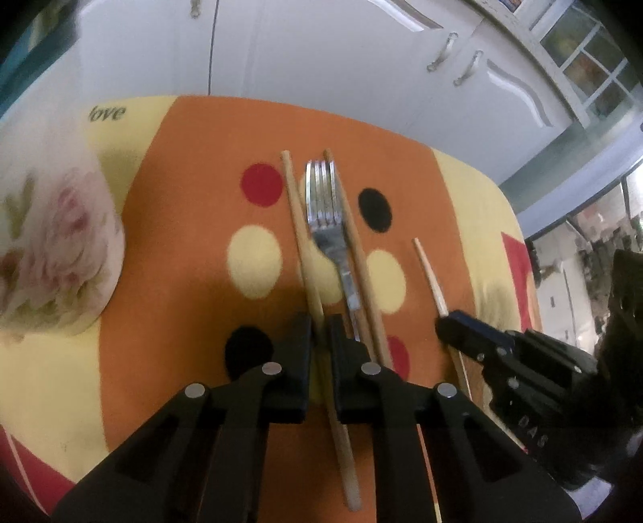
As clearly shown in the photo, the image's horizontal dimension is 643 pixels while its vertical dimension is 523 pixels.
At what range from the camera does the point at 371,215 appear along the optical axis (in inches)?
6.63

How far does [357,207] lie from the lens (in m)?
0.167

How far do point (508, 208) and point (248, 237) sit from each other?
32.5 centimetres

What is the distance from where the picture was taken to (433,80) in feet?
1.183

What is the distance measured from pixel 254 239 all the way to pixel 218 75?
453mm

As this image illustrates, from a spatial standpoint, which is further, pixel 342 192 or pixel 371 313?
pixel 342 192

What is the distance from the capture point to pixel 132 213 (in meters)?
0.118

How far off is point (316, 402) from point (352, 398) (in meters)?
0.054

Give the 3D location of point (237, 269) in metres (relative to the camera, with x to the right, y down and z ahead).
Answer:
(-0.043, 0.003, 0.128)

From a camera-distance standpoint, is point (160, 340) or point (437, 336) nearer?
point (160, 340)

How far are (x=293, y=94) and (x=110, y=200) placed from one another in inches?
18.18

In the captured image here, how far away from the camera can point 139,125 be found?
0.140 m

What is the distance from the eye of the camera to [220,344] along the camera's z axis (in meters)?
0.111

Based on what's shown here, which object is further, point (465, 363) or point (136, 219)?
point (465, 363)

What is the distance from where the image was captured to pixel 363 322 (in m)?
0.133

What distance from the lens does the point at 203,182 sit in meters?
0.140

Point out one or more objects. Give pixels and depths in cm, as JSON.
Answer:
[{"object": "orange dotted cloth", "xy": [193, 209], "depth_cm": 13.2}, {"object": "metal fork", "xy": [326, 217], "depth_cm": 15.2}]

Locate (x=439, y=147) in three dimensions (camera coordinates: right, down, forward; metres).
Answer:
(0.320, -0.304, 0.544)
